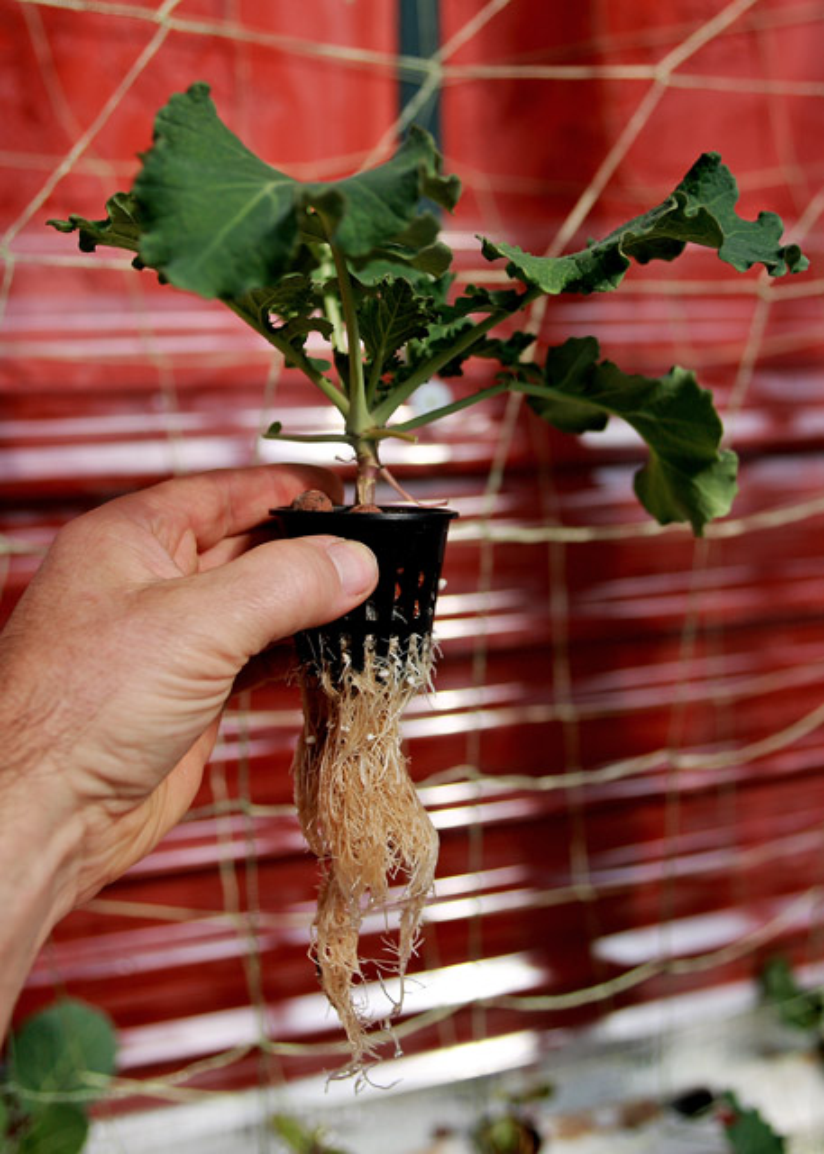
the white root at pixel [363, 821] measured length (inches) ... 5.5
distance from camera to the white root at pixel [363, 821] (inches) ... 17.5
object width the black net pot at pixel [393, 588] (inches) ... 2.1
